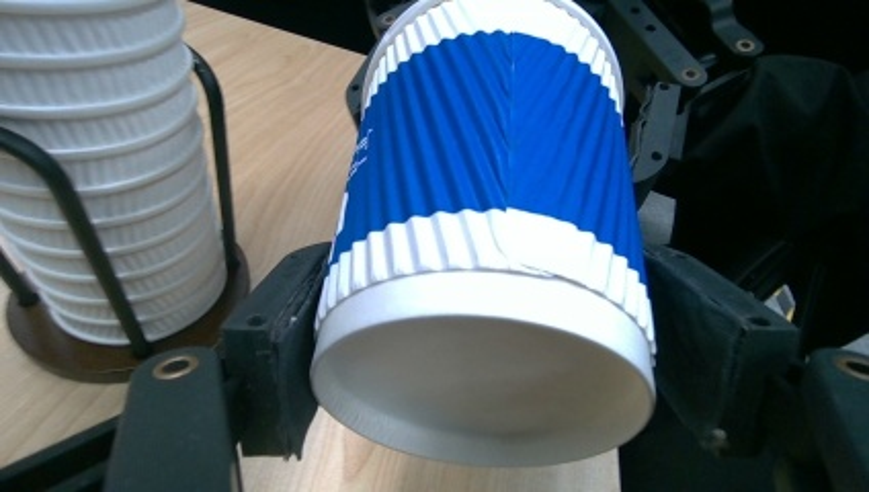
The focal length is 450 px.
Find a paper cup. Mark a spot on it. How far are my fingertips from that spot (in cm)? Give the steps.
Where the fingertips would meet: pixel (473, 275), depth ≈ 11.4 cm
Paper cup: pixel (480, 365), depth ≈ 6.7 cm
Ahead = object depth - fingertip depth = 6.7 - 11.4 = -4.7 cm
Right of the fingertips ≈ -0.3 cm
Down from the fingertips ≈ 1.0 cm
Distance = √(ahead² + right² + down²) = √((-4.7)² + (-0.3)² + 1.0²) = 4.8 cm
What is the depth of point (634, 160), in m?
0.13
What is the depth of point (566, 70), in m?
0.09
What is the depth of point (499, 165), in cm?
6.9
